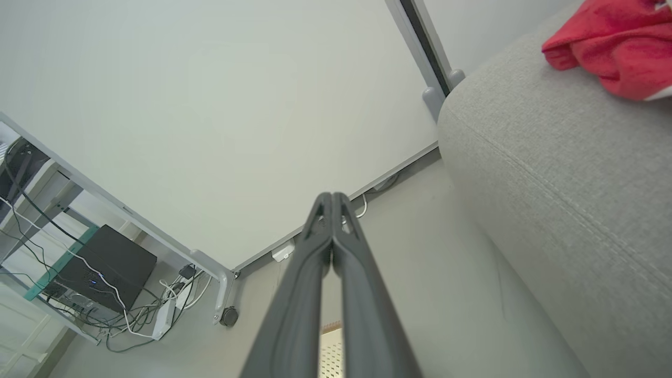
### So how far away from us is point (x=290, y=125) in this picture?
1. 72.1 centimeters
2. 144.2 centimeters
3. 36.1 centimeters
1.

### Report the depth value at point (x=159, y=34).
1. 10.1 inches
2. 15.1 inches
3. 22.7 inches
3.

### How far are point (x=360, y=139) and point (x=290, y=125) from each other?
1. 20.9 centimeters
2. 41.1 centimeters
1.

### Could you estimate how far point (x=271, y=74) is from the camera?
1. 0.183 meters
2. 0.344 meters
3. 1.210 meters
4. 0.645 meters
4.

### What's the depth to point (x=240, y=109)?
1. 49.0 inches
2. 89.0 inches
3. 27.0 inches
3.

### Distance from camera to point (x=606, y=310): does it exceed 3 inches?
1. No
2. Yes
2.

